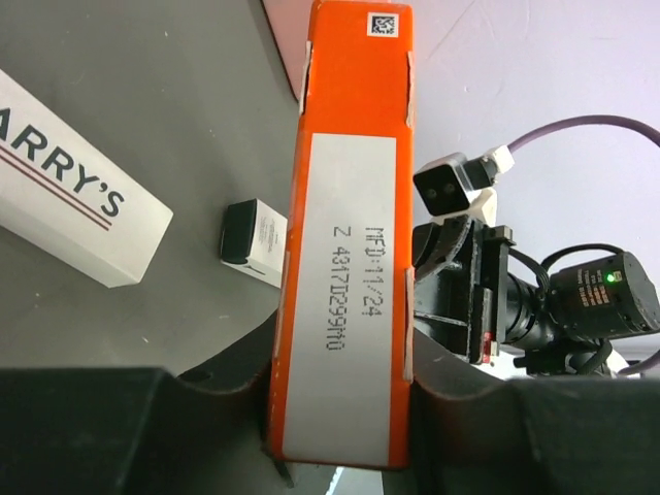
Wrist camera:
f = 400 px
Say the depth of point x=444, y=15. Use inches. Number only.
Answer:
23
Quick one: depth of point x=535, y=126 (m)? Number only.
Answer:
0.60
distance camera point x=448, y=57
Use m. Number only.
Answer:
0.61
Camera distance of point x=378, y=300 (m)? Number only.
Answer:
0.08
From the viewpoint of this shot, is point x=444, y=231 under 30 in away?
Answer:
Yes
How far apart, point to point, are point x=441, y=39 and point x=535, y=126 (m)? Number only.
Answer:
0.19
